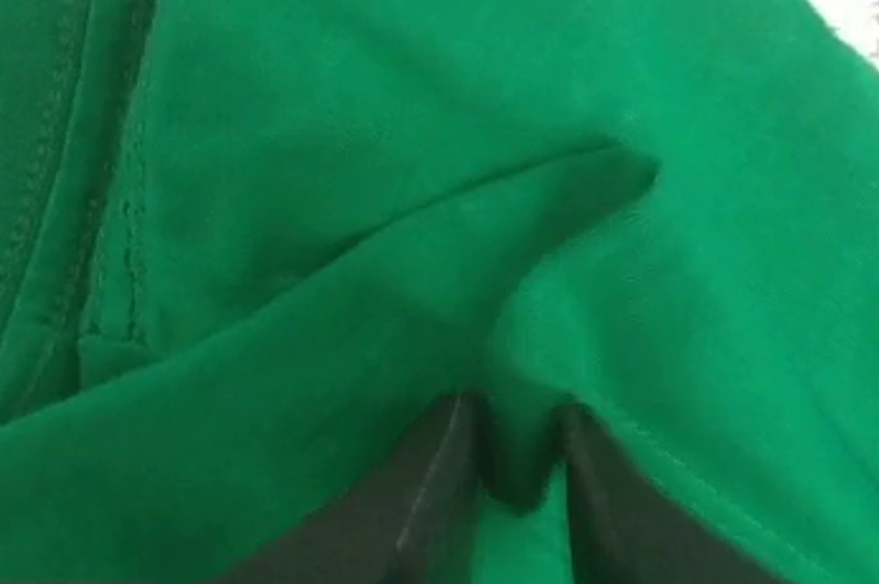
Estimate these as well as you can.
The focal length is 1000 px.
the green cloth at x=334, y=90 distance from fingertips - 2.2 inches.
